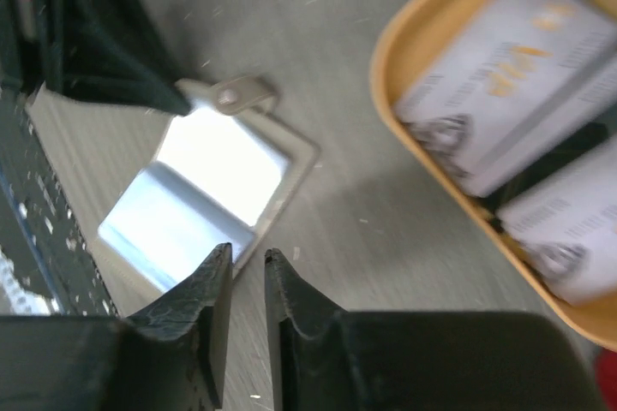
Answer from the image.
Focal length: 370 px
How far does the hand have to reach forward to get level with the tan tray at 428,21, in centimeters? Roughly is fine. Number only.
11
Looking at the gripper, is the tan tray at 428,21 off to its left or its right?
right
